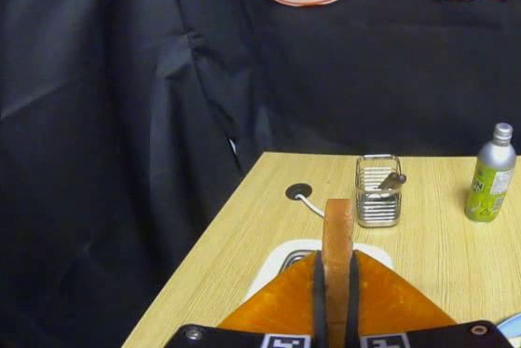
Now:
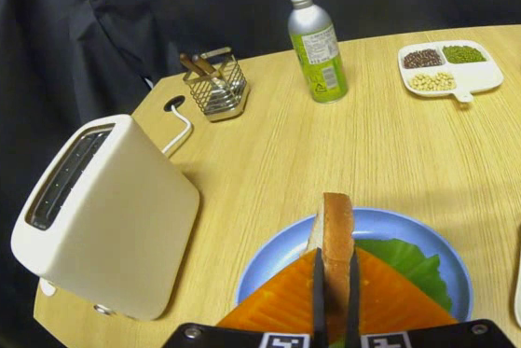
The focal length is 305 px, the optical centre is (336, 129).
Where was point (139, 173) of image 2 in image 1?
hidden
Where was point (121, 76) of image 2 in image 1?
[204, 131]
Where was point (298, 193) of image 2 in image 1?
[481, 300]
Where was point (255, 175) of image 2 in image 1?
[439, 291]
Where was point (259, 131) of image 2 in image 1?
[424, 244]
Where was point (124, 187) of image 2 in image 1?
hidden
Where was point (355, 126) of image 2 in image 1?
[514, 247]
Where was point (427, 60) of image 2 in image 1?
out of view
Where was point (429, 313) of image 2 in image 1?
on the gripper
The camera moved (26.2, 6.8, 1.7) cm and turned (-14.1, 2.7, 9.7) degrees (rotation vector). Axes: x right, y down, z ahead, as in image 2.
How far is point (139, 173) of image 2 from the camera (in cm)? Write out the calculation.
Same point in image 1: hidden, so can't triangulate
Depth by eye ~ 24.7 cm
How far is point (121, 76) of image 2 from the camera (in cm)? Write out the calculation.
Same point in image 1: (204, 131)
Lens distortion: too large to triangulate
Depth by eye ~ 80.6 cm
